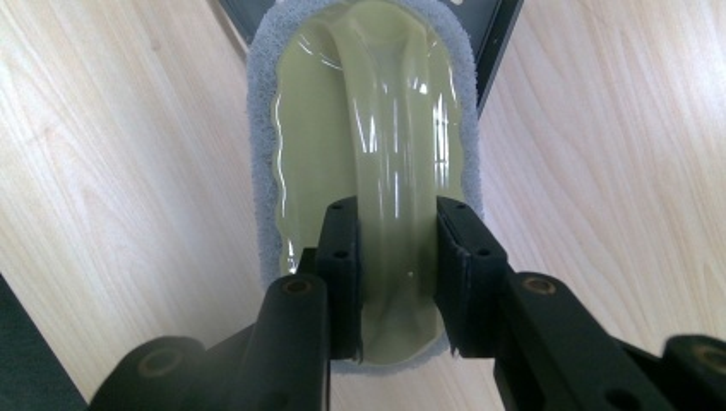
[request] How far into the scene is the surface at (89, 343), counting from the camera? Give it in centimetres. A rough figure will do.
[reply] That's 24 centimetres.
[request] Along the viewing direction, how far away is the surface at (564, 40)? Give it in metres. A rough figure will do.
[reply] Depth: 0.24 metres.
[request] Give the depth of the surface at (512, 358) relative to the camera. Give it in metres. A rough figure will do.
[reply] About 0.07 metres from the camera.
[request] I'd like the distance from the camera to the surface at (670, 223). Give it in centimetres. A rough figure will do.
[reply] It's about 27 centimetres away.
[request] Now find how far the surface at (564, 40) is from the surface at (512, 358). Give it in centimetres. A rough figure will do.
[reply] ~24 centimetres
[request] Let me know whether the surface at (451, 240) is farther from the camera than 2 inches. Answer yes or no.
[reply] Yes.
